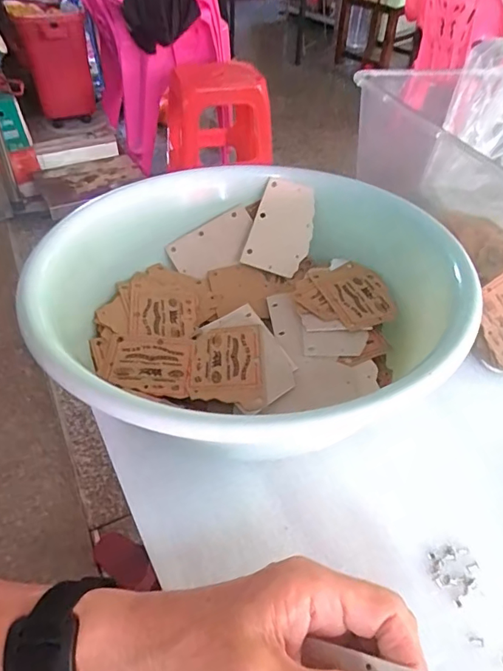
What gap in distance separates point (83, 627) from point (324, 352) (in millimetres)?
225

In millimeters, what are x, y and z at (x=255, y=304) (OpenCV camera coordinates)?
(4, -27, 416)

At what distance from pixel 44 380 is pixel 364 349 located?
1.16m

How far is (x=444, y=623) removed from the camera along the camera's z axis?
0.854 ft

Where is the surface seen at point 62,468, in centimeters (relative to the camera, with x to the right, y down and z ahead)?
(-44.7, 31.5, 112.5)

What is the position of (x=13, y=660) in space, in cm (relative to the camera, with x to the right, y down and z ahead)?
(-11.0, 15.0, 21.9)

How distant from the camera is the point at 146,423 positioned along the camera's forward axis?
228mm

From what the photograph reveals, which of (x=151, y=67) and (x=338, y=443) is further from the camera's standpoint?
(x=151, y=67)

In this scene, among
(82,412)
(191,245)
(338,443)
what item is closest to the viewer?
(338,443)

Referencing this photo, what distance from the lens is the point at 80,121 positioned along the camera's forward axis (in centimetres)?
195.0

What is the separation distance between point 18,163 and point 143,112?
1.932 feet

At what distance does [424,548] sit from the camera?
286 mm

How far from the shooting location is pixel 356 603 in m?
0.20

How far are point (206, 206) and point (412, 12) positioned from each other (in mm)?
2541

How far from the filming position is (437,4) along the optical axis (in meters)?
2.17

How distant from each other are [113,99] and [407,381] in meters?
2.11

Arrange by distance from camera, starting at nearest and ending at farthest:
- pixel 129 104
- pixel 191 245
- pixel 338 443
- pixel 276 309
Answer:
pixel 338 443
pixel 276 309
pixel 191 245
pixel 129 104

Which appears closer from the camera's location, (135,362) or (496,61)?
(135,362)

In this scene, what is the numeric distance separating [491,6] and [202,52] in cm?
130.5

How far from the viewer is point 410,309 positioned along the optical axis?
352 millimetres

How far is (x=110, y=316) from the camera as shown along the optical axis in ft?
1.24

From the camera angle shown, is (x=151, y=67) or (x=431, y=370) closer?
(x=431, y=370)

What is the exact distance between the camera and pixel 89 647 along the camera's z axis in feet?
0.70
